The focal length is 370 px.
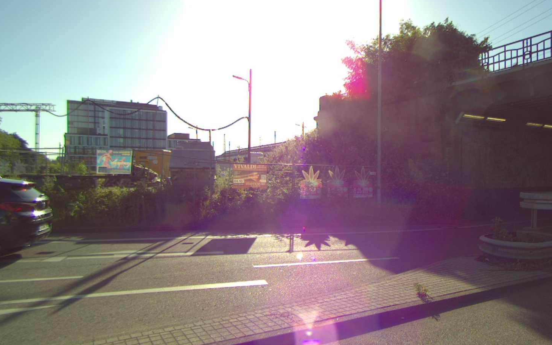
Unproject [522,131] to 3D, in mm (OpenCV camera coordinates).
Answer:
(12431, -1990, 17975)

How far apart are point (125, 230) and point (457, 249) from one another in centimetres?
863

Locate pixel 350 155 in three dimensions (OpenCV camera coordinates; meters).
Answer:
(3.42, -0.77, 16.90)

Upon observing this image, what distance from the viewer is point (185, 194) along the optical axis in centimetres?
1340

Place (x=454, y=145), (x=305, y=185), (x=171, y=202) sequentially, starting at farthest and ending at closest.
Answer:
(x=454, y=145) > (x=305, y=185) > (x=171, y=202)

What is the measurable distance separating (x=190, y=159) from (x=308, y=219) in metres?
5.42

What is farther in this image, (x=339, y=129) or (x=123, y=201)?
(x=339, y=129)

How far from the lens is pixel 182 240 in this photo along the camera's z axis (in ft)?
30.2

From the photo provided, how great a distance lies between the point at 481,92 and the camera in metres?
14.9

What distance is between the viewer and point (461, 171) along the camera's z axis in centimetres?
1576

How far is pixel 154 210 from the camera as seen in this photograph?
12588 millimetres

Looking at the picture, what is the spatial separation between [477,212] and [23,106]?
29734 millimetres

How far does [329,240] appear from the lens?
933 cm

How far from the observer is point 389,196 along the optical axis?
1440cm

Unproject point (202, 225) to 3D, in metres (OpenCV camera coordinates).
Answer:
(-2.26, 1.58, 11.72)

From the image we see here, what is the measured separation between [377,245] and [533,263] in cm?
319

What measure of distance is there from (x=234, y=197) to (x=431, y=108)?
964 centimetres

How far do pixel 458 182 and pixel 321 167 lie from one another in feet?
19.7

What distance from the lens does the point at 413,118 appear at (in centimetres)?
1711

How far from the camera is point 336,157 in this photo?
55.1 ft

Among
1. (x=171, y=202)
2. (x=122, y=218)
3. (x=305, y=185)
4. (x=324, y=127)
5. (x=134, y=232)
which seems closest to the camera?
(x=134, y=232)

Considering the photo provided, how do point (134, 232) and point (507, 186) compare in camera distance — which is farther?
point (507, 186)

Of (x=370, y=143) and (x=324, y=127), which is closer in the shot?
(x=370, y=143)
